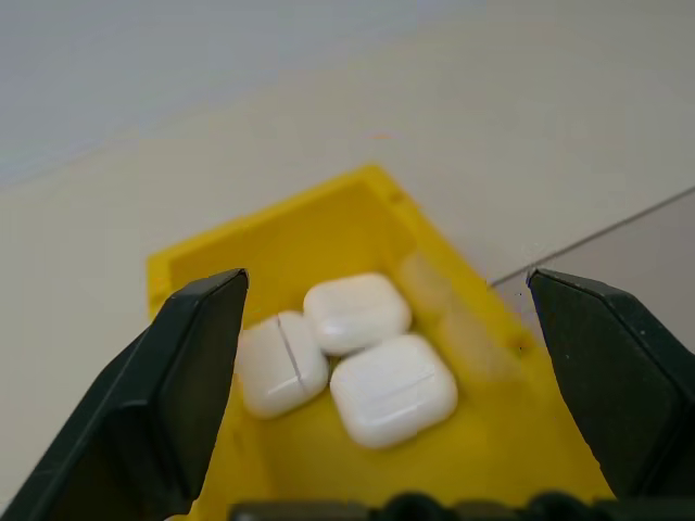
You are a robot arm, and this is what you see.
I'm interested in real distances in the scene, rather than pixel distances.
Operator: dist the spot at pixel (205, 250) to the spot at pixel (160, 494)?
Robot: Best guess: 14.7cm.
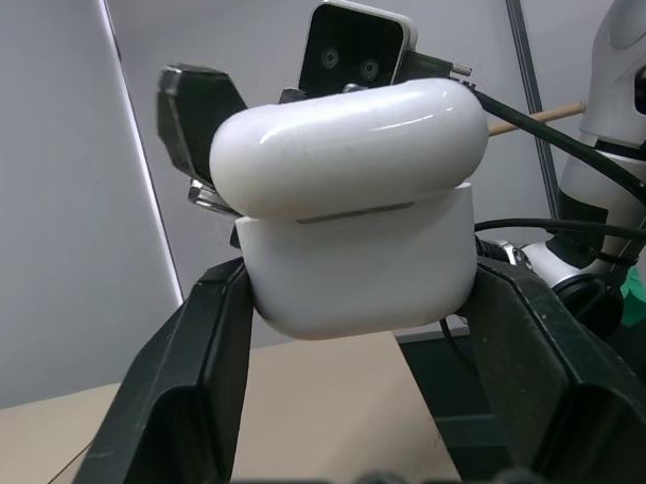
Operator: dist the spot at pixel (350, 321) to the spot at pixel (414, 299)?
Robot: Best guess: 1.4cm.
